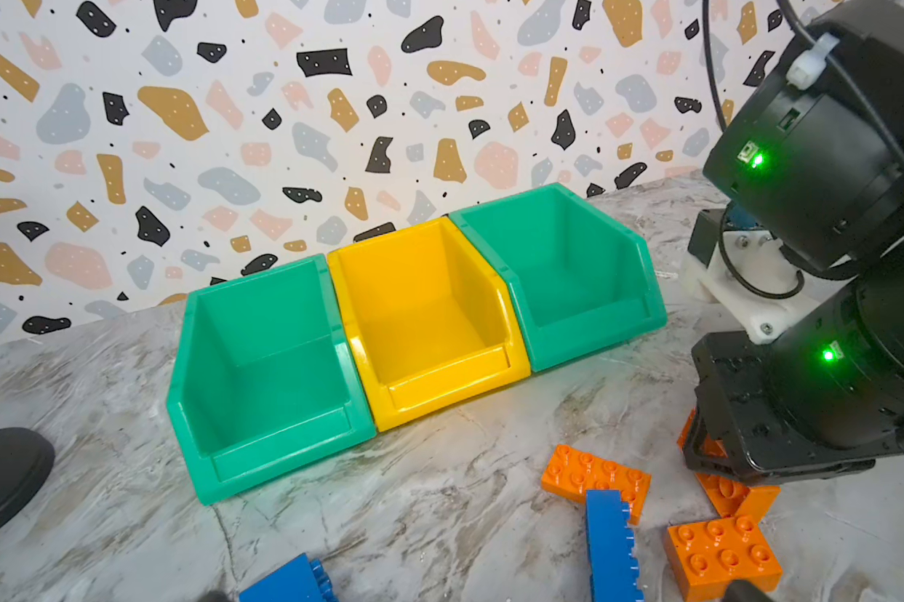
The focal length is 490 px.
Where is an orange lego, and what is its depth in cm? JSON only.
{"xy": [719, 551], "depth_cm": 25.8}
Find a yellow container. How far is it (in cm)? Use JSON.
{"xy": [433, 333], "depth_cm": 45.8}
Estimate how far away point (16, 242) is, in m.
0.53
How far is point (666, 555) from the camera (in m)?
0.28
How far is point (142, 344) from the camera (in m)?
0.50
